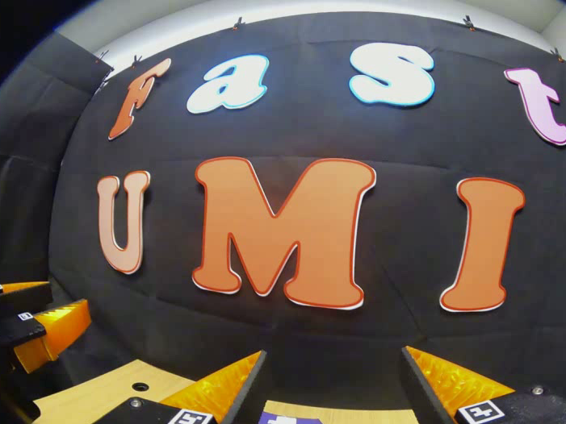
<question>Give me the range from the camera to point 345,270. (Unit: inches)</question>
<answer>16.8 in.</answer>
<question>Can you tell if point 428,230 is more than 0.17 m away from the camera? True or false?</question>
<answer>True.</answer>
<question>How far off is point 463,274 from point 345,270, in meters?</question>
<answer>0.225 m.</answer>
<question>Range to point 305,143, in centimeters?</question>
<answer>46.0 cm.</answer>
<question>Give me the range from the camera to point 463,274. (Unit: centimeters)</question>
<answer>37.6 cm.</answer>
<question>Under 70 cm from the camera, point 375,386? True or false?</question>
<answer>True.</answer>
